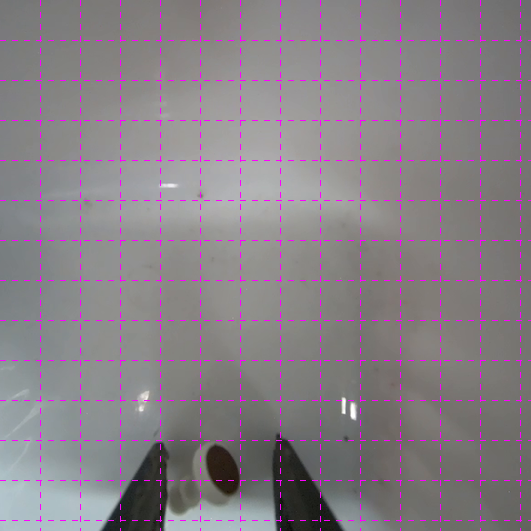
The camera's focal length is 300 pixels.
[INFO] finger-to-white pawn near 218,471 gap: 3 millimetres
